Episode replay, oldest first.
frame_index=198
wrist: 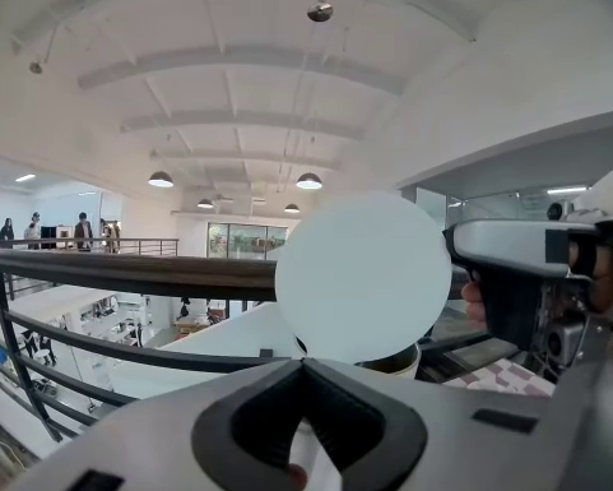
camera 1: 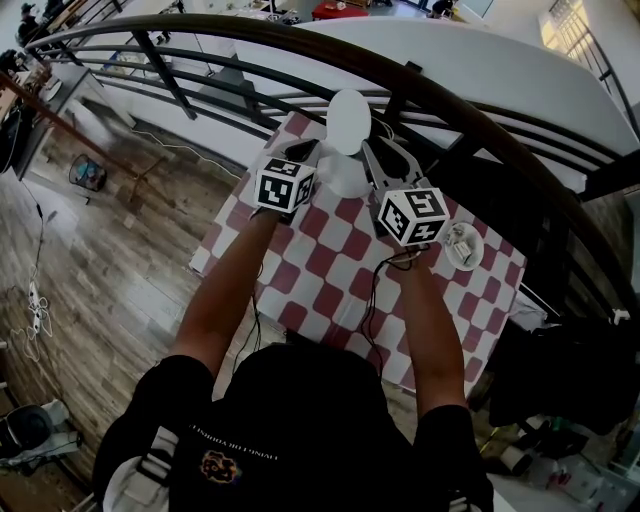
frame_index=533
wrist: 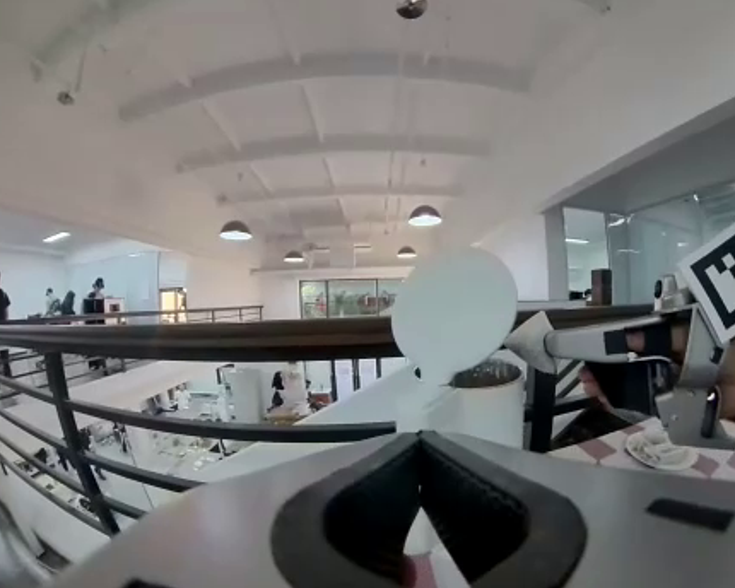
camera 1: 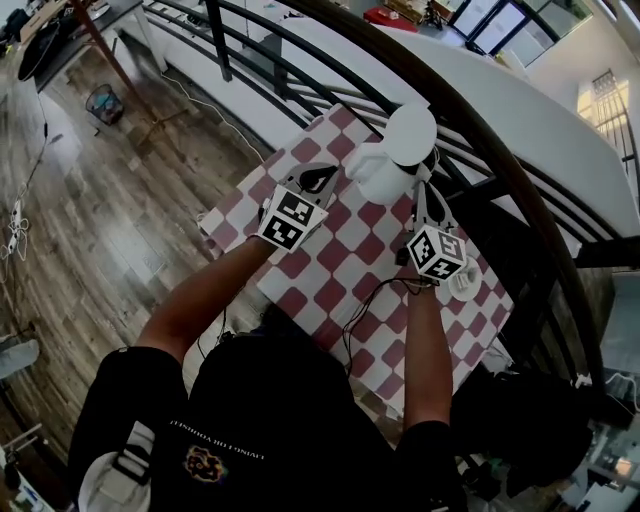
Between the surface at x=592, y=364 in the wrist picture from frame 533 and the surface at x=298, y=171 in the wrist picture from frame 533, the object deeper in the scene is the surface at x=298, y=171 in the wrist picture from frame 533.
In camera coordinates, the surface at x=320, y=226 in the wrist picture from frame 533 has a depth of 6.10 m.
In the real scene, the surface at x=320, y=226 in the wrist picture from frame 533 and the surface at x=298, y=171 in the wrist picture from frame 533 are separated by 1.56 m, point to point.
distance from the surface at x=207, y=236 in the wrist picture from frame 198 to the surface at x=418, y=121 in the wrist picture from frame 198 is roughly 5.73 m
